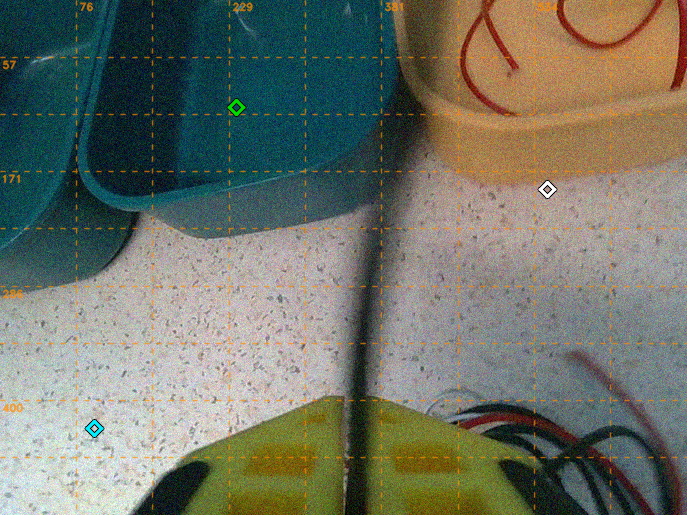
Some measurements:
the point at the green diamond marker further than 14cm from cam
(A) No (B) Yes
B
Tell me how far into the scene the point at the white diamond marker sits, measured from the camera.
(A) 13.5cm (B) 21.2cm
B
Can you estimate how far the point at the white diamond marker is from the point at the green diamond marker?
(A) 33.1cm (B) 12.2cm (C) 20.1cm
C
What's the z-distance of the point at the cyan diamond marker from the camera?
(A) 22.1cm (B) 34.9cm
A
